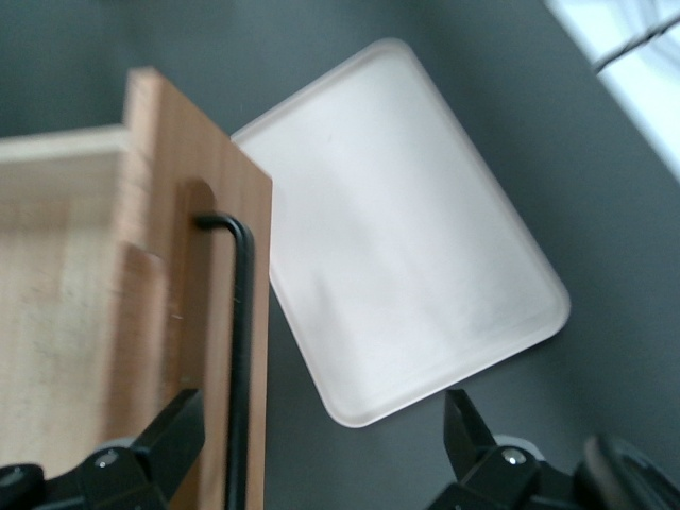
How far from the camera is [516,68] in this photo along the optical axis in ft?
1.537

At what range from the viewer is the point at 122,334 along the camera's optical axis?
154mm

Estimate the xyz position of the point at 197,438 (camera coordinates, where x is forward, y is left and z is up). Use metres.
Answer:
(0.135, 0.049, -0.061)

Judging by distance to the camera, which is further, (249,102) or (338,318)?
(249,102)

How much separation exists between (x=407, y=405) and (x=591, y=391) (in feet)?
0.589

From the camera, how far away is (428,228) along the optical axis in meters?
0.460

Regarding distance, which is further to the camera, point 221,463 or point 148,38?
point 148,38

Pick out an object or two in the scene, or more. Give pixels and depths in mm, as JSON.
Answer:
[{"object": "thin black handle", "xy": [241, 319], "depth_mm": 175}]

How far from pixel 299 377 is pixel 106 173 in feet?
1.023

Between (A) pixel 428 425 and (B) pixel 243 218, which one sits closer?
(B) pixel 243 218

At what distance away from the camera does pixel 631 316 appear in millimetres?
397

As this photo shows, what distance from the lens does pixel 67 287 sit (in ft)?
0.841

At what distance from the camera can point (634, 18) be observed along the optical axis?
17.54 inches

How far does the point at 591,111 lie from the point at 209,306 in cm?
45.4

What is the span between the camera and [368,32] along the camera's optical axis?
524mm

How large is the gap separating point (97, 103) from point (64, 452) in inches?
22.00

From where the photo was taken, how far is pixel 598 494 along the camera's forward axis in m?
0.083

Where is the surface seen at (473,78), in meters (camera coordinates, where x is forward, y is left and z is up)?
(0.479, -0.151, 0.209)
